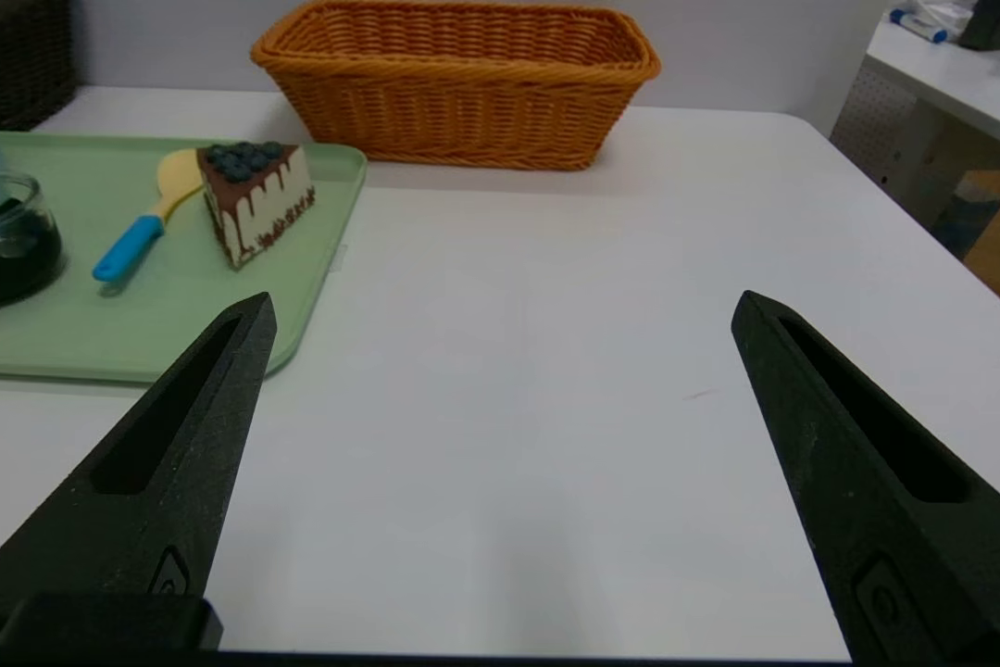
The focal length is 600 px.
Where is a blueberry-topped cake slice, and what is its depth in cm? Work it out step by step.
Position in the image: (257, 186)
Edge pixels: (247, 141), (272, 244)
Span in pixels = √((272 - 247)² + (244 - 141)²) = 106 px
Real span ≈ 6.5 cm
Depth = focal length · real span / span in pixels = 600 · 6.5 / 106 = 36.8 cm
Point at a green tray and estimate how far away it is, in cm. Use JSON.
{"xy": [85, 332], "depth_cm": 31.4}
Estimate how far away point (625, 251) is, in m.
0.389
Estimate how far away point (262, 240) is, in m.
0.370
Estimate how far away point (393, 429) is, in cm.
27.0
